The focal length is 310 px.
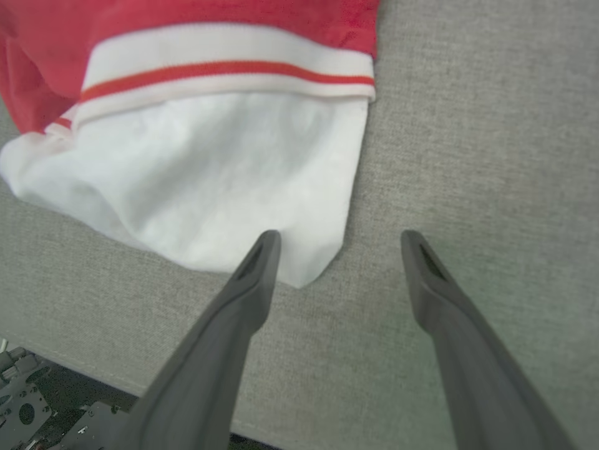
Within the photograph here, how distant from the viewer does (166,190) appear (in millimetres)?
99

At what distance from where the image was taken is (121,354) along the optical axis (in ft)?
0.507

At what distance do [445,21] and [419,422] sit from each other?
0.161 m

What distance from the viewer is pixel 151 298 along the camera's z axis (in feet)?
0.490

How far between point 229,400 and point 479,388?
2.09 inches

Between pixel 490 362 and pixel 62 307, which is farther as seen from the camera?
pixel 62 307

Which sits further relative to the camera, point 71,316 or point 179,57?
point 71,316

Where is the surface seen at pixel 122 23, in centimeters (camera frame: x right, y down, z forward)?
(-4.8, -5.5, 8.6)

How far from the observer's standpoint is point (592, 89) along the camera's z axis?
0.100 m

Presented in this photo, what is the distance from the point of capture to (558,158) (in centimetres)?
10.2

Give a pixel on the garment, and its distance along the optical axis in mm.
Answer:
(201,169), 100 mm

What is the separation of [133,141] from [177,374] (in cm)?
6.4

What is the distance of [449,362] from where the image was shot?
6.7 centimetres

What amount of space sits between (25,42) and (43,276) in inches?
4.30

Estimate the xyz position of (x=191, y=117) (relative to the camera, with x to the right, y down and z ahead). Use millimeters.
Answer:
(-30, -31, 90)

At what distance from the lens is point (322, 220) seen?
0.115m

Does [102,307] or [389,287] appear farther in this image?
[102,307]

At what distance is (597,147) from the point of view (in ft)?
0.323
